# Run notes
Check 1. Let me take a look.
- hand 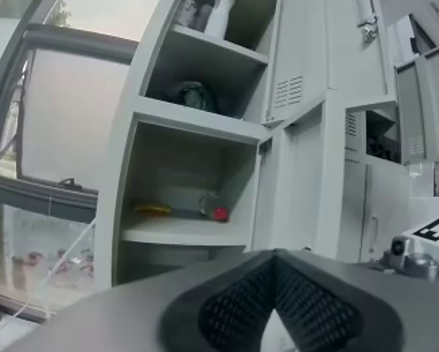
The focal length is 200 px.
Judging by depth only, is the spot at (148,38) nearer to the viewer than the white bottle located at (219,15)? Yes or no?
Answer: yes
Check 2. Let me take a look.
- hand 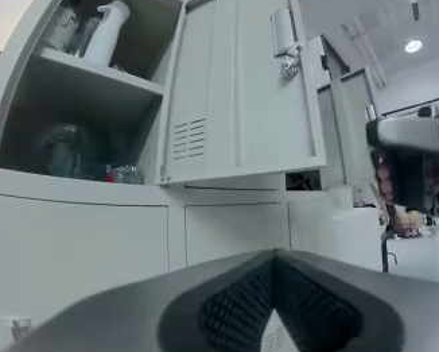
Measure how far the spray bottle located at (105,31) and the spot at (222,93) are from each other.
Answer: The real-world distance between the spray bottle located at (105,31) and the spot at (222,93) is approximately 31.9 centimeters.
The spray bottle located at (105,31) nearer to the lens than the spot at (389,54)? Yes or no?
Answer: yes
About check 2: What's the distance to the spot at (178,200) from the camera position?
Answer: The range from the camera to the spot at (178,200) is 35.0 centimeters.
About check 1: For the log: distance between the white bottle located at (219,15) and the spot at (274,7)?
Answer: The real-world distance between the white bottle located at (219,15) and the spot at (274,7) is approximately 18.1 centimeters.
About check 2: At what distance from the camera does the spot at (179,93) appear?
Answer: The spot at (179,93) lies at roughly 35.6 centimeters from the camera.
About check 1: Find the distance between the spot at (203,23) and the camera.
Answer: The camera is separated from the spot at (203,23) by 47.5 centimeters.
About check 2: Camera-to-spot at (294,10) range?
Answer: From the lens, the spot at (294,10) is about 23.4 centimeters away.
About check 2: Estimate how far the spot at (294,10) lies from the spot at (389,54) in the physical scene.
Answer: The Euclidean distance from the spot at (389,54) to the spot at (294,10) measures 640.4 centimeters.
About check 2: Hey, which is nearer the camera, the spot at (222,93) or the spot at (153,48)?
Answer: Looking at the spot at (222,93) and the spot at (153,48), what sits nearer the lens is the spot at (222,93).
